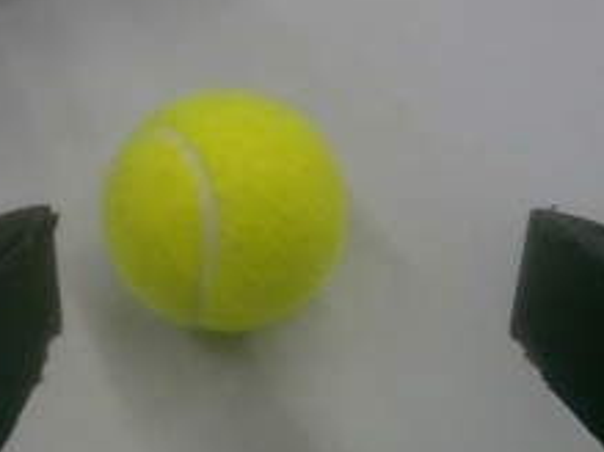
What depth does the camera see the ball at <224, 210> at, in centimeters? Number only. 13.7
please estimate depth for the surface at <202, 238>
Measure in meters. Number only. 0.138
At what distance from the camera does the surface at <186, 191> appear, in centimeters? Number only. 13.6
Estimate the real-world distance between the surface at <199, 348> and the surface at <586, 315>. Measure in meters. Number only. 0.118
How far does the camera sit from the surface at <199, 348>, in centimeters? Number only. 17.9
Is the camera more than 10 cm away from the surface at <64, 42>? Yep.
